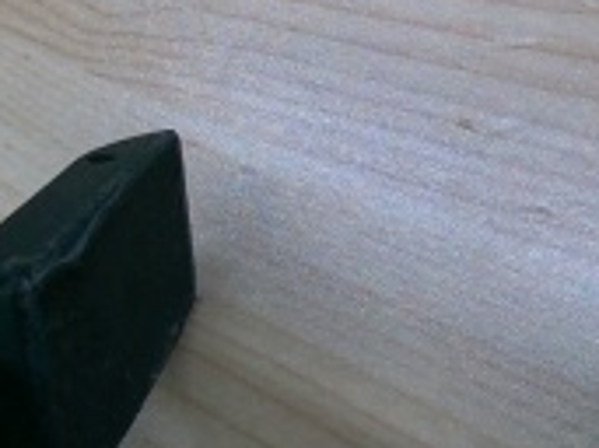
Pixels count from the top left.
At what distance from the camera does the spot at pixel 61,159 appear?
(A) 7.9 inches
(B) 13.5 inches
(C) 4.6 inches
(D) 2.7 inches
C
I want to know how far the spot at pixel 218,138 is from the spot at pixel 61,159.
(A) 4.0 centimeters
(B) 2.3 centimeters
B
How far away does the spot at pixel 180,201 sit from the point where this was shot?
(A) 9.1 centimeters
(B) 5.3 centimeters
A
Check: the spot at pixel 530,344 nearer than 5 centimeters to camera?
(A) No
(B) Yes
A
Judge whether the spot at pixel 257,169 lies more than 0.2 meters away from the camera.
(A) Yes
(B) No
B
